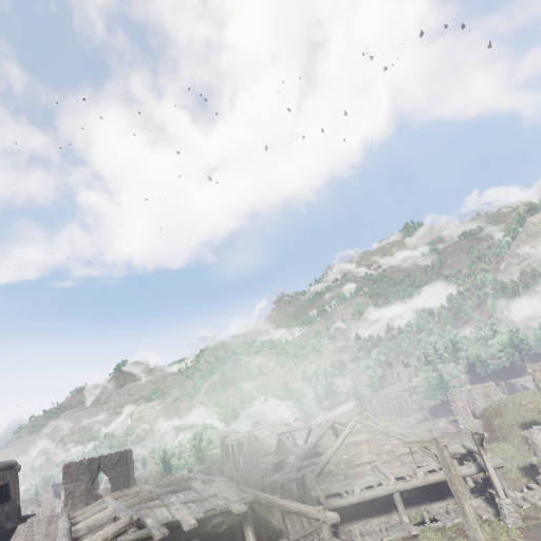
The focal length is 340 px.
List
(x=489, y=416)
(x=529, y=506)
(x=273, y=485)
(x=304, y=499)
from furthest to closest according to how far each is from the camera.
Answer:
(x=273, y=485)
(x=489, y=416)
(x=304, y=499)
(x=529, y=506)

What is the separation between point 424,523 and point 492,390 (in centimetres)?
3535

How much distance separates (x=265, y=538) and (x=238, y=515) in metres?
3.57

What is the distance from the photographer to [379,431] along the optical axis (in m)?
24.2

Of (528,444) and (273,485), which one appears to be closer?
(528,444)

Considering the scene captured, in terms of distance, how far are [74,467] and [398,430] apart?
55400 mm

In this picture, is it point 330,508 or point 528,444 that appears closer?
point 330,508

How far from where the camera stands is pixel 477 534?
33.3ft

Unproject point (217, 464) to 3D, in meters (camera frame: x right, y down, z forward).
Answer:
(-10.43, 37.15, 61.13)

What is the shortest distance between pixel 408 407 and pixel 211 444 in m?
46.2

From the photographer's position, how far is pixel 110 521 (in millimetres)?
11523

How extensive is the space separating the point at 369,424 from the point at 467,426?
34.9 meters

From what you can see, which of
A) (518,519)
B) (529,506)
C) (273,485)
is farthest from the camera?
(273,485)

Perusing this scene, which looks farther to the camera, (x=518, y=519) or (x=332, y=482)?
(x=332, y=482)

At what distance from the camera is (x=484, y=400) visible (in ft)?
158

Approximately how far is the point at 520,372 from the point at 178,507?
87901 mm

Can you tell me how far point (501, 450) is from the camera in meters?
29.4

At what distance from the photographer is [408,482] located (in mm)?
20948

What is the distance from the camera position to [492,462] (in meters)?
21.6

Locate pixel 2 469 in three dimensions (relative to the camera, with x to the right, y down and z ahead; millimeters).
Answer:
(-14597, 10917, 16537)

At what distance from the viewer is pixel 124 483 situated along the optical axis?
32654mm

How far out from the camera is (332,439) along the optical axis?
36386mm

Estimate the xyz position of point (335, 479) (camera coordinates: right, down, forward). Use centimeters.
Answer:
(424, 1425, 2240)
